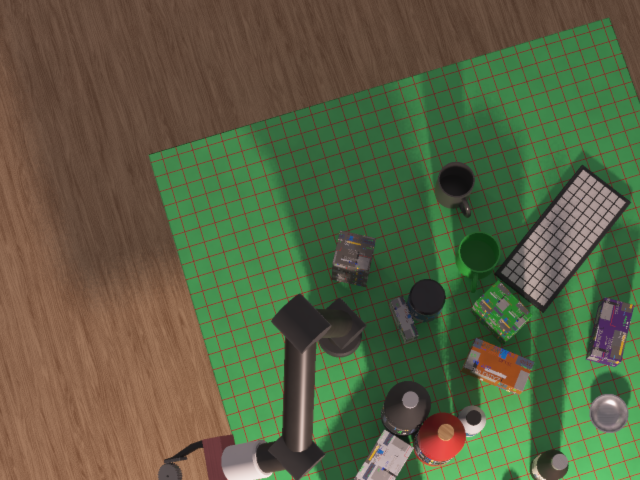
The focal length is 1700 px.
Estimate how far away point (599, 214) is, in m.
3.568
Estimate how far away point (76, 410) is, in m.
4.196
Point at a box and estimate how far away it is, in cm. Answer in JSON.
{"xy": [497, 366], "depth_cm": 344.2}
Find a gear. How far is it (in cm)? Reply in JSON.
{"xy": [170, 472], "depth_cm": 317.0}
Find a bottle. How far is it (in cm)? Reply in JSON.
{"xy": [405, 408], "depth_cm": 321.6}
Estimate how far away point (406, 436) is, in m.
3.489
